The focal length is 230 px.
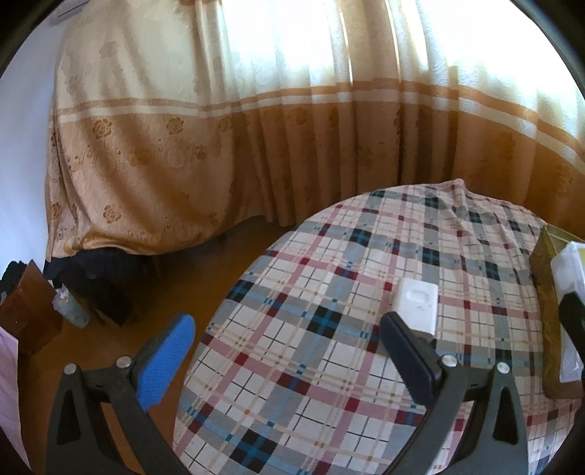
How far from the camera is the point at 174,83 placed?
0.651m

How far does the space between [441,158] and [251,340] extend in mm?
589

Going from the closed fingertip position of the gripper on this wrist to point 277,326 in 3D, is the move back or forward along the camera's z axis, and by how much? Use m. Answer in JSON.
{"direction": "forward", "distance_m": 0.033}

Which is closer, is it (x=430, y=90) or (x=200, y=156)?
(x=430, y=90)

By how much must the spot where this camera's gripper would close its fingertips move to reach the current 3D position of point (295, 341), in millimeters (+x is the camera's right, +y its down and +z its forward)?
(7, 31, 22)

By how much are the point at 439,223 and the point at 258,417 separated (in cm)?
28.0

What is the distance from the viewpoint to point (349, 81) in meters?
0.493

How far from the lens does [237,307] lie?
0.589ft

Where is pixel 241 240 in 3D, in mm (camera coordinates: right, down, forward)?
(-262, -60, 1291)

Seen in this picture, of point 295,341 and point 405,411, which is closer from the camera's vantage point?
point 405,411

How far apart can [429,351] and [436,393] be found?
20 mm

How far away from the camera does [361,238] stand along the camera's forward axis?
0.747 ft

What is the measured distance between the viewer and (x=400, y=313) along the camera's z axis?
5.54 inches

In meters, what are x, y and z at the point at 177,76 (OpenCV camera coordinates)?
(-0.458, -0.739, 0.648)

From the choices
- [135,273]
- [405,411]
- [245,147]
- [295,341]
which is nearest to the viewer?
[405,411]

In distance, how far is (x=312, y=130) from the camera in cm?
72.3

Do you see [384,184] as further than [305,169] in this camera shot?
No

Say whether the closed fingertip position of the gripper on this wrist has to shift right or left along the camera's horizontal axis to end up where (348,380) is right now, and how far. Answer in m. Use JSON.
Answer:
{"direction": "right", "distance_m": 0.042}

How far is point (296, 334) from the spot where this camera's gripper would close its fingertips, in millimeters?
38

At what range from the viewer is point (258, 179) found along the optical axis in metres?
1.121

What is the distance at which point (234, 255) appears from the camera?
3.948ft

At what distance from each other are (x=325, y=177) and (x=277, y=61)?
0.496 m

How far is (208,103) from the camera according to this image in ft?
2.746

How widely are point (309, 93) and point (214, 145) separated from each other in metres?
0.519

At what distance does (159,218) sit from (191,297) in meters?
0.419

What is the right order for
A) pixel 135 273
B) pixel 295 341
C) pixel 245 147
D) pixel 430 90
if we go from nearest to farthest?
pixel 295 341 < pixel 430 90 < pixel 135 273 < pixel 245 147

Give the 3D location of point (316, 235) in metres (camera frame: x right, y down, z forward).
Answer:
(0.032, -0.016, 0.239)
